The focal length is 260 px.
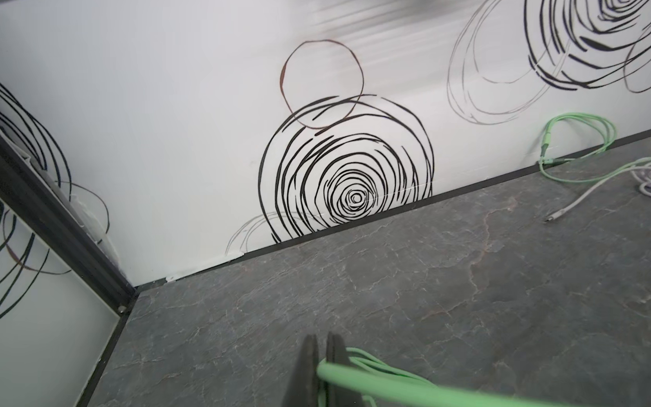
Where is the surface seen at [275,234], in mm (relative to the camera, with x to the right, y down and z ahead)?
(-91, 52, 479)

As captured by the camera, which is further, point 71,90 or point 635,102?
point 635,102

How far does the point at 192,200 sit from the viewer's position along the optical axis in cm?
42.9

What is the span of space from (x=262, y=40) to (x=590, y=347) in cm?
47.3

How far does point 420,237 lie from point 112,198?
47.9cm

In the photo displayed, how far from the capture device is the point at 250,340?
323mm

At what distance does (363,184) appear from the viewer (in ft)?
1.54

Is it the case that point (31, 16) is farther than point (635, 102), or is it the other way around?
point (635, 102)

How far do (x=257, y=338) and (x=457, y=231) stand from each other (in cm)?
30.8

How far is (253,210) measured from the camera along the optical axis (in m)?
0.46

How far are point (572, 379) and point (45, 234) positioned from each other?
623 mm

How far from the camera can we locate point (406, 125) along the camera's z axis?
0.43 meters

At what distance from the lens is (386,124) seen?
0.43m

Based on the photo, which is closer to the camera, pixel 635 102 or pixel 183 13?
pixel 183 13

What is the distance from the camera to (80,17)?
297mm

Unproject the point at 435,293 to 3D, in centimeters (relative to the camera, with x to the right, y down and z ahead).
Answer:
(13.3, 10.1, 32.2)

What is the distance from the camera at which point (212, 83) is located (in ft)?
1.17

